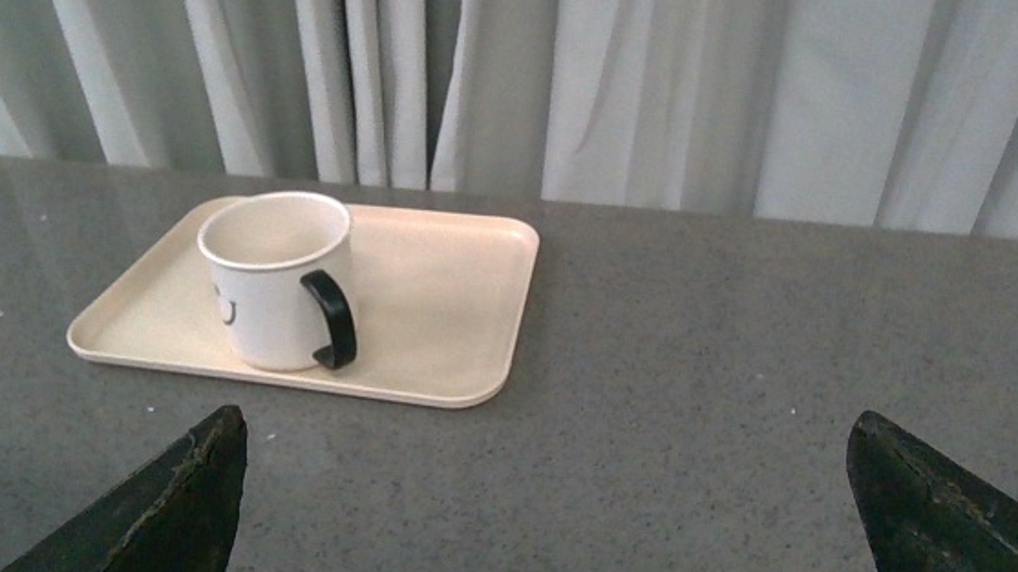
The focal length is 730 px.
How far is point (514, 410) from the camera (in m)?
0.447
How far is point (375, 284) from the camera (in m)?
0.562
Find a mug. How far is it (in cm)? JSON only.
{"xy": [295, 318], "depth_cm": 44.9}
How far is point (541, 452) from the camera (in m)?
0.418
